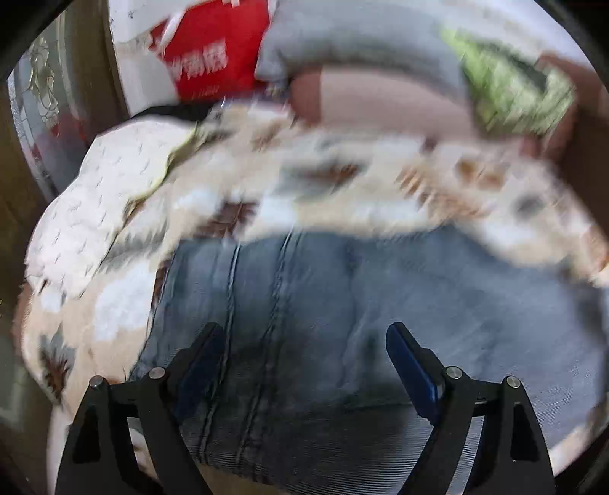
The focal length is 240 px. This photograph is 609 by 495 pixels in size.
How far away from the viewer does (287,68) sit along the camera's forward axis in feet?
1.624

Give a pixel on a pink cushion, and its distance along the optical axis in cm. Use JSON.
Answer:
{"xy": [380, 103], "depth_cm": 50.4}

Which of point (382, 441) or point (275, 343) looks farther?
point (275, 343)

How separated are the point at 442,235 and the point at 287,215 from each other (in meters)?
0.175

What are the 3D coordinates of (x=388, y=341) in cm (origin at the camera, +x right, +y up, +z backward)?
(4.2, -4.6, -10.4)

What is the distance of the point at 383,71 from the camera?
459 millimetres

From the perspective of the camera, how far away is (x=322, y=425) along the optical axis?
96 mm

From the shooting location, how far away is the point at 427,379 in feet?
0.214

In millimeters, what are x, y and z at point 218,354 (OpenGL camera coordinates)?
(-40, -49, -96)

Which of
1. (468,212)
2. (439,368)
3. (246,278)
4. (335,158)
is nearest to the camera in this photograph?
(439,368)

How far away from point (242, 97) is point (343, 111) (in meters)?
0.286

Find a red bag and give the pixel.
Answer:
(213,57)

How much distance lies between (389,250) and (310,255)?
0.070 m

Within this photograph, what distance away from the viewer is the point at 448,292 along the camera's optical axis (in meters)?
0.166

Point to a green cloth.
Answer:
[506,94]

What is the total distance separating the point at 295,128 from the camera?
543 mm

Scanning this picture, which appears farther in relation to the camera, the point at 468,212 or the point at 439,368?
the point at 468,212

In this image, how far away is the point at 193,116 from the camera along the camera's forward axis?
0.524 metres

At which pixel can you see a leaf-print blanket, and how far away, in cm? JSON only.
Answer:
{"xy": [343, 190], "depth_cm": 30.9}

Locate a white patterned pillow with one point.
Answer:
[102, 198]

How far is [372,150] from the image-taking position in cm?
41.7

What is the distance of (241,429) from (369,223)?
23.0cm

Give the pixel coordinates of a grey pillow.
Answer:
(361, 42)
